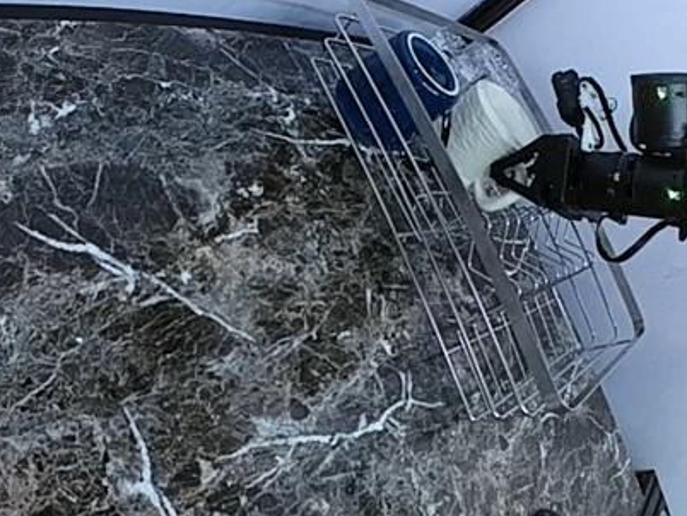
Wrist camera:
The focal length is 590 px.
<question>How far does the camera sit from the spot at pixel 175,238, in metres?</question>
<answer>about 0.377 m</answer>
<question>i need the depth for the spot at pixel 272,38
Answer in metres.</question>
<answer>about 0.563 m</answer>
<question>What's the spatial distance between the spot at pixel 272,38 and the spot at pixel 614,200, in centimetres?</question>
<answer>about 36.4 cm</answer>
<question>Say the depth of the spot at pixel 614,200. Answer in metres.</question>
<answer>about 0.484 m</answer>
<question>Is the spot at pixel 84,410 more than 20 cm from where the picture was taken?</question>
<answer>yes</answer>
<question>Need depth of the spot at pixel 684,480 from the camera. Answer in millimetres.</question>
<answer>about 756 mm</answer>
